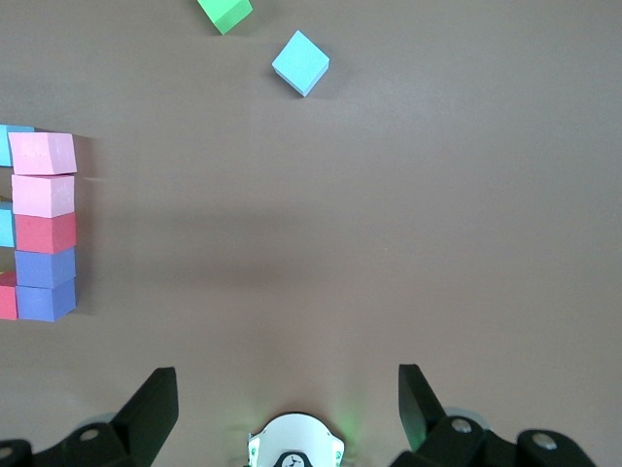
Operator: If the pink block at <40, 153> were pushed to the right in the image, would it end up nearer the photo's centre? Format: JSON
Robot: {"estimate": "yes"}
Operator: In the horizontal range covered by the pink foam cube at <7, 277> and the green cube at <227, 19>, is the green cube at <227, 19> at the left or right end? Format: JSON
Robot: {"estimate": "right"}
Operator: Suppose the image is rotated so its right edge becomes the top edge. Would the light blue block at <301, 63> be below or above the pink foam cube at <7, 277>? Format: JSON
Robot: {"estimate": "above"}
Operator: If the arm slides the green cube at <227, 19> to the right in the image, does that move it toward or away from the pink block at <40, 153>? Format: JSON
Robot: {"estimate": "away from"}
